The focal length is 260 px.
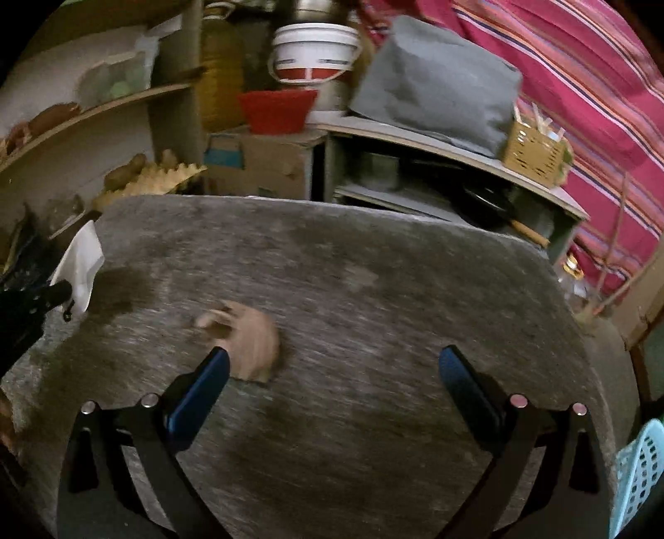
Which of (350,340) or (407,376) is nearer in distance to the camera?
(407,376)

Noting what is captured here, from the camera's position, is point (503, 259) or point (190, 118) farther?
point (190, 118)

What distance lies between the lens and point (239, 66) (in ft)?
1.982

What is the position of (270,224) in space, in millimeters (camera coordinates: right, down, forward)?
(-71, -55, 281)

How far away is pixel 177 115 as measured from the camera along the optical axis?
0.537 metres

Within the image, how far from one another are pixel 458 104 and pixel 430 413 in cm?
67.9

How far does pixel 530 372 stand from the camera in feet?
0.525

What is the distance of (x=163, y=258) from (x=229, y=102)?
690 mm

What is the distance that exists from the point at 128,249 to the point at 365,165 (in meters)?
0.652

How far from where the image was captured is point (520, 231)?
1.706 feet

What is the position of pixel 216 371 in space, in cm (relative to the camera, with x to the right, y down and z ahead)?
(-4.7, 4.0, 9.1)

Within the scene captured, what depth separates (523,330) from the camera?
0.635ft

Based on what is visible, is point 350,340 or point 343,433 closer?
point 343,433

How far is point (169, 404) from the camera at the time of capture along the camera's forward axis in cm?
6.2

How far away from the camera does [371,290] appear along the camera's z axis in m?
0.228

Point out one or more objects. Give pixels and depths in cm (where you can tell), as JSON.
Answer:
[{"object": "light blue perforated plastic basket", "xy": [640, 468]}, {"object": "crumpled brown paper wad", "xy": [248, 339], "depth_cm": 15.2}]

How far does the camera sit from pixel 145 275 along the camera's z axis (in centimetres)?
21.8

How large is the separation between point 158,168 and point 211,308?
71.4 centimetres
